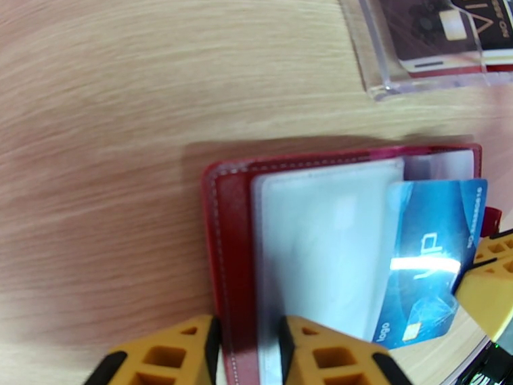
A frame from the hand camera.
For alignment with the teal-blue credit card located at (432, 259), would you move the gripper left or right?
Right
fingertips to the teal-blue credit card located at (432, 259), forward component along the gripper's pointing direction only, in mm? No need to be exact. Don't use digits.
Thirteen millimetres
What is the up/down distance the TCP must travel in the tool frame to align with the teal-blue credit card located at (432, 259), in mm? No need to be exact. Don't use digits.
Up: thirteen millimetres
